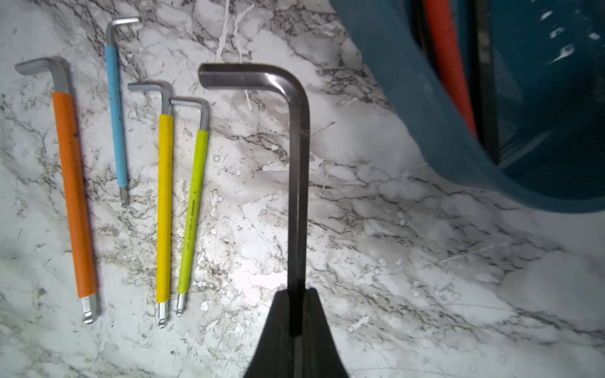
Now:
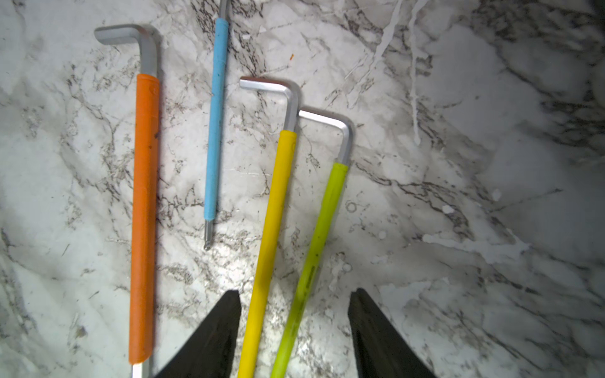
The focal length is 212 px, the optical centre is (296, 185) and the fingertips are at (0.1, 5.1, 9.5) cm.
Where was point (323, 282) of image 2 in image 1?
[206, 211]
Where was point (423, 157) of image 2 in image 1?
[255, 117]
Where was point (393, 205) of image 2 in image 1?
[242, 151]
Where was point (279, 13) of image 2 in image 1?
[150, 36]
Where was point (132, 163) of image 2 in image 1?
[59, 157]
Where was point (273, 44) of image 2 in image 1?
[150, 57]
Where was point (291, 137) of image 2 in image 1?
[168, 119]
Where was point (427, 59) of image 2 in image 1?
[248, 54]
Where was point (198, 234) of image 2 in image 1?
[118, 199]
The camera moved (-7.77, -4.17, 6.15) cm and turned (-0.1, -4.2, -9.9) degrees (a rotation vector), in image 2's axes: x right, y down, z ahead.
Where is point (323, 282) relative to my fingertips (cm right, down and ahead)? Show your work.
Same point in image 1: (206, 211)
Lens distortion: small
With the camera's turn undone = (206, 211) rotated by (0.1, 4.2, 9.9) degrees = (221, 196)
Disparity in x = 221 - 323 = -102 px
Pixels from centre = 221 - 296 = -75 px
Depth = (focal length * move right - pixels from centre * move ahead) / disparity = (212 * (-7.77) - (-75) * 6.15) / (-102) = (-1647.24 - (-461.25)) / (-102) = -1185.99 / (-102) = 11.6 cm
Right of the camera ≈ 1.5 cm
Down from the camera ≈ 5.0 cm
From the fingertips = (right, down, depth) - fingertips = (1.5, 5.0, 11.6) - (0.1, 5.1, 9.5) = (1.4, -0.1, 2.1) cm
Between the fingers? no
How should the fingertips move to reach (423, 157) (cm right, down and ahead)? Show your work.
Same point in image 1: (255, 117)
Lens distortion: small
With the camera's turn undone = (255, 117) rotated by (0.1, 4.2, 9.9) degrees = (283, 113)
Disparity in x = 283 - 423 = -140 px
Pixels from centre = 283 - 296 = -13 px
Depth = (focal length * move right - pixels from centre * move ahead) / disparity = (212 * (-7.77) - (-13) * 6.15) / (-140) = (-1647.24 - (-79.95)) / (-140) = -1567.29 / (-140) = 11.2 cm
Right of the camera = (x - centre x) * depth / focal length = (423 - 296) * 11.2 / 212 = 6.7 cm
Down from the camera = (y - centre y) * depth / focal length = (157 - 185) * 11.2 / 212 = -1.5 cm
From the fingertips = (right, down, depth) - fingertips = (6.7, -1.5, 11.2) - (0.1, 5.1, 9.5) = (6.6, -6.6, 1.7) cm
Between the fingers? no
